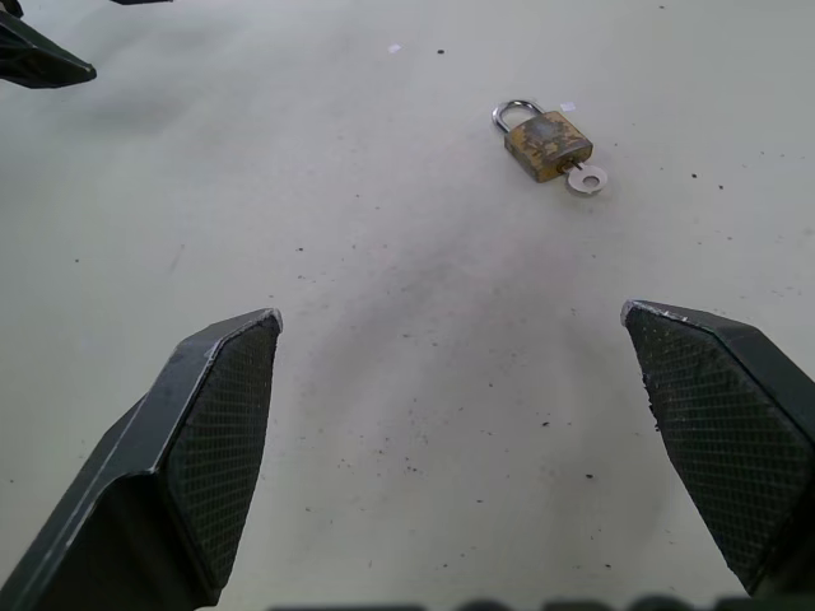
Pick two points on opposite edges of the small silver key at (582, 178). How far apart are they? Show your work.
Physical size ≈ 1.3 cm
Edge pixels: (567, 175), (605, 184)
Size in pixels = √((605 - 567)² + (184 - 175)²) = 39 px
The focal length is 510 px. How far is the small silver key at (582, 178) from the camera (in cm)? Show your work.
Depth = focal length × physical size / size in pixels = 510 × 1.3 / 39 = 17.0 cm
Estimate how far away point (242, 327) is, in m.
0.083
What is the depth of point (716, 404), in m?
0.073
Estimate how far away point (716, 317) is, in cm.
8.1
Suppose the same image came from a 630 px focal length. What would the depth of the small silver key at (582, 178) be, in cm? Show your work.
Depth = focal length × physical size / size in pixels = 630 × 1.3 / 39 = 21.0 cm
